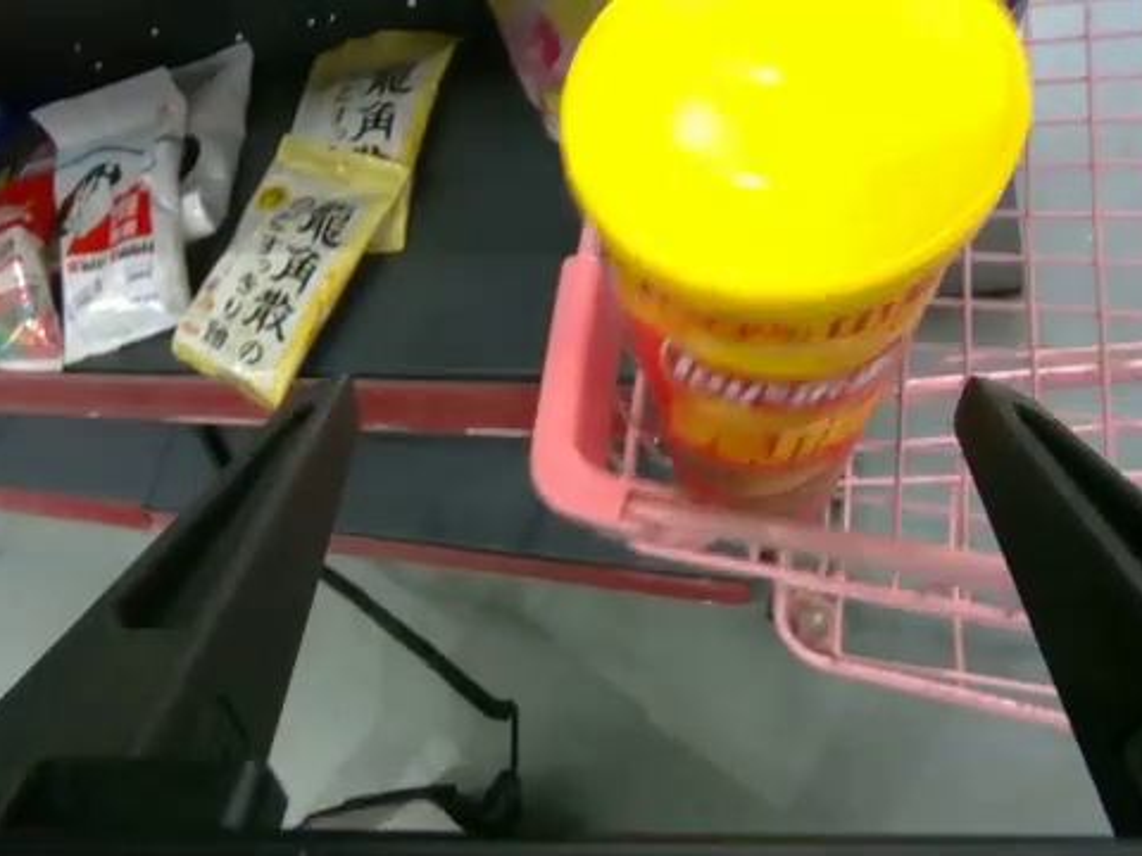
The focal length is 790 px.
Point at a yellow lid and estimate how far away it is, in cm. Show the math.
Location: (795, 131)
Edges: (565, 154), (1019, 154)
Span in pixels = 1019 - 565 = 454 px
Physical span ~ 6.3 cm
Distance from the camera = focal length * physical span / span in pixels = 790 * 6.3 / 454 = 11.0 cm
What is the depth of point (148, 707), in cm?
6.4
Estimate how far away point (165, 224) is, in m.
0.590
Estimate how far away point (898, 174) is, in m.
0.105
